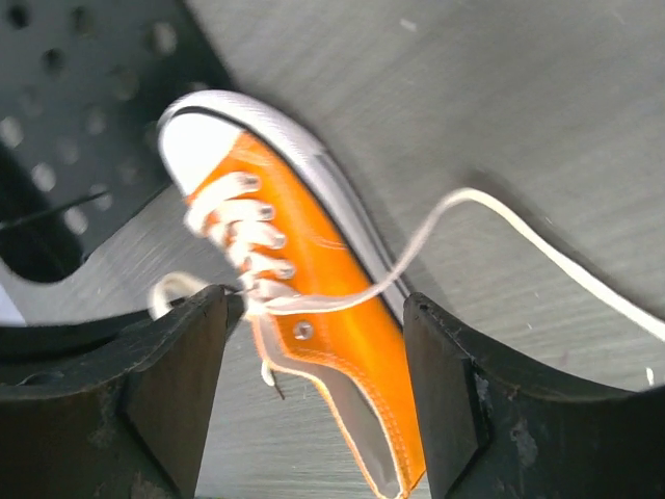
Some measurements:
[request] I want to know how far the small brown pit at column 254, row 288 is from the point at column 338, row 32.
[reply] Not found.
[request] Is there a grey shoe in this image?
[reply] No.
[request] Please tell me the depth of the point at column 436, row 374 as seen from the camera.
[reply] 10.4 cm.
